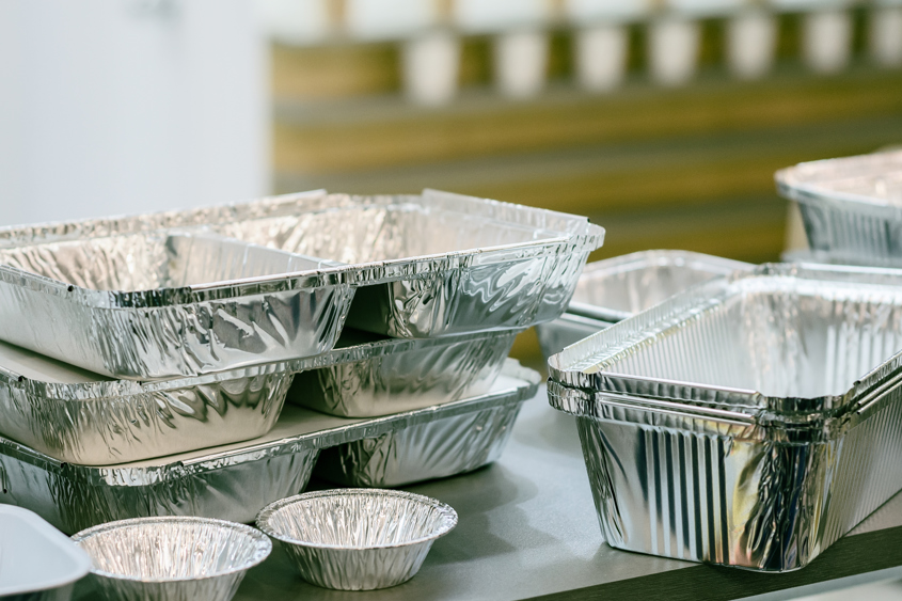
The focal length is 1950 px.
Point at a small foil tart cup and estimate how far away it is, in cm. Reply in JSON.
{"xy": [170, 565], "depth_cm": 77.3}
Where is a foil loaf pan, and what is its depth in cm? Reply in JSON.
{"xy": [766, 409], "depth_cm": 77.2}
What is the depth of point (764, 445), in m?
0.778
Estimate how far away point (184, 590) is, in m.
0.739
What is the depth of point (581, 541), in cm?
83.6
